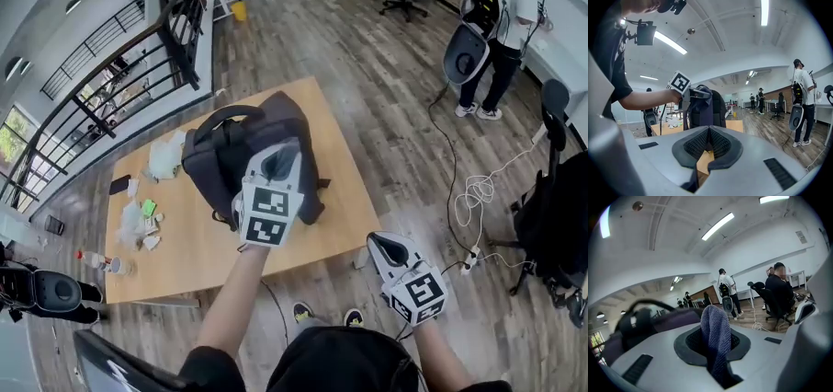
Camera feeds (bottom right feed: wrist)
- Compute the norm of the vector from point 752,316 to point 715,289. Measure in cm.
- About 272.0 centimeters, straight-line.
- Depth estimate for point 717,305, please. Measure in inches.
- About 155.4 inches from the camera.
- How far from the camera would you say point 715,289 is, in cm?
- Estimated at 382.1 centimeters.
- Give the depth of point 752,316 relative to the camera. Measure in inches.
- Close to 58.6 inches.
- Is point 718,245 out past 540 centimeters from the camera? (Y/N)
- N.
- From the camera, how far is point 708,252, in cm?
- It's about 273.1 centimeters away.
